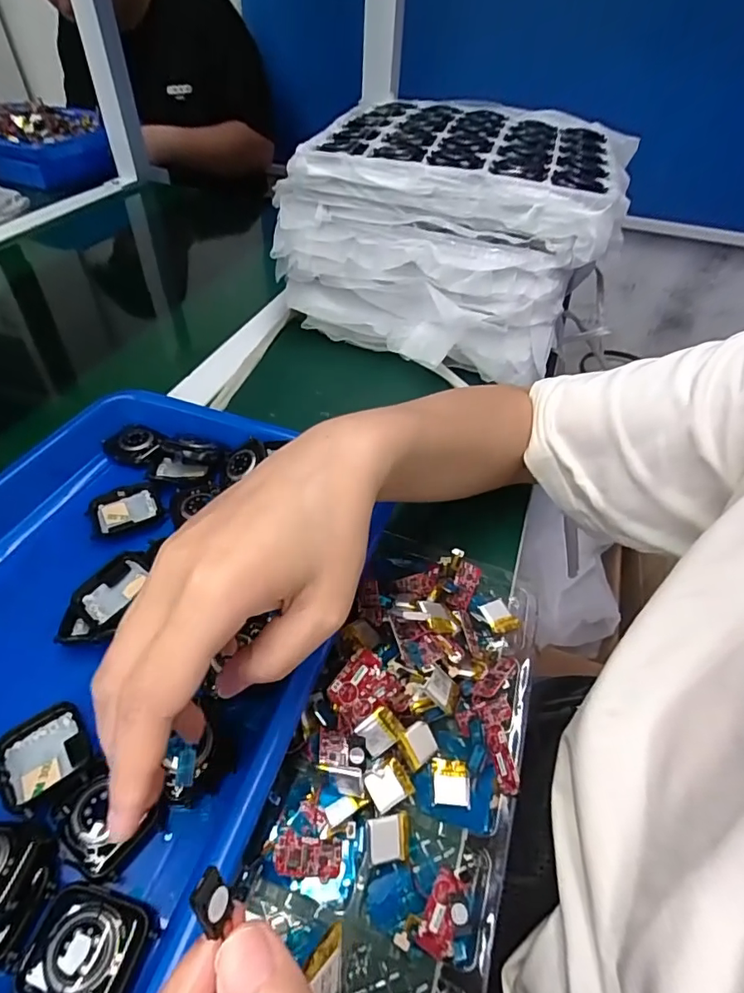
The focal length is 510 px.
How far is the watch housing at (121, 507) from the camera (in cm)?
34.2
